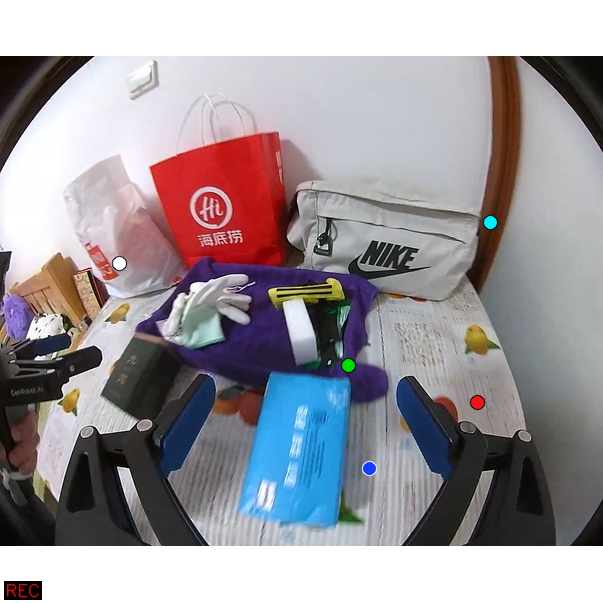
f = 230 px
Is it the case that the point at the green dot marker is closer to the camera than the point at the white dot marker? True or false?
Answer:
true
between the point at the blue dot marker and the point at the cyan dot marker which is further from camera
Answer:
the point at the cyan dot marker
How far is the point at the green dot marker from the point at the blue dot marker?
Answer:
13cm
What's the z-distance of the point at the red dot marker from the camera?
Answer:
24cm
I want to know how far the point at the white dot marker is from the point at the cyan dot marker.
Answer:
85cm
